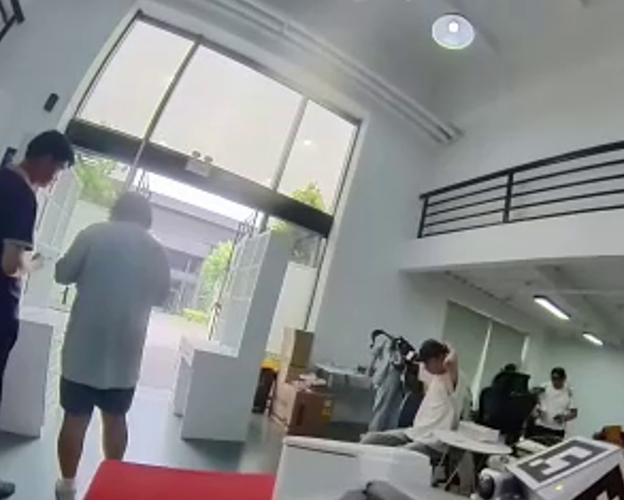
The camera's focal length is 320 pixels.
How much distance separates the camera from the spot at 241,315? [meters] 2.67 m.
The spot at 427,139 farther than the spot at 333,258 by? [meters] 0.99 m.
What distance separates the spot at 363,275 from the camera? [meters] 4.03 m.
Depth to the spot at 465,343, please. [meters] 4.93 m.
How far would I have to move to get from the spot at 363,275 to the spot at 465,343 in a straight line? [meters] 2.50 m.
